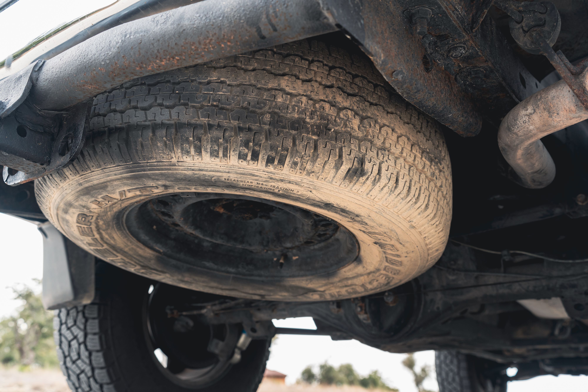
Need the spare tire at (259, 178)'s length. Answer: 73.0cm.
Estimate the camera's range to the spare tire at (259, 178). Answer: 103.8cm.
